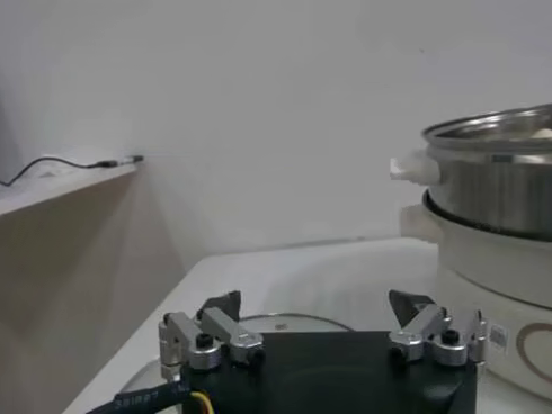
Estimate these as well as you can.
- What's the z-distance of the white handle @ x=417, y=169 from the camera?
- 34.4 cm
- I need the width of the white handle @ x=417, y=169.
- 4.7 cm
